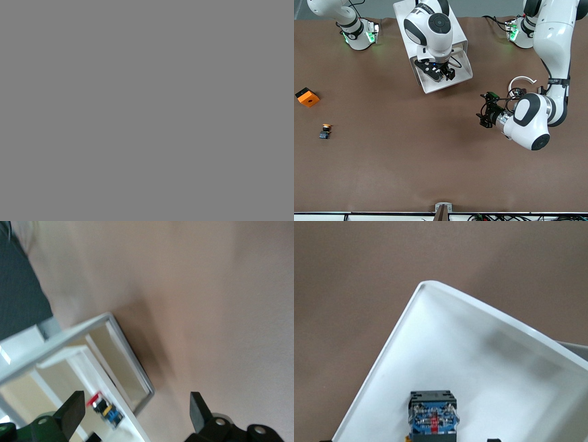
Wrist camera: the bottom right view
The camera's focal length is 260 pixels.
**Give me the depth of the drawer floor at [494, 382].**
21.2cm.

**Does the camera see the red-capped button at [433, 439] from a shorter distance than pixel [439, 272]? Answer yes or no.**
Yes.

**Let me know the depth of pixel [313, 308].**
32.9cm.

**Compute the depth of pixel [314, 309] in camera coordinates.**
32.9cm.

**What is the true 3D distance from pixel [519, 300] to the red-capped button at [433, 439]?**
24.8cm.

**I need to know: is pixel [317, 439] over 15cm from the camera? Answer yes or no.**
Yes.

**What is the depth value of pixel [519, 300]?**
36.5cm.

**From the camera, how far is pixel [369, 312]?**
33.9cm.

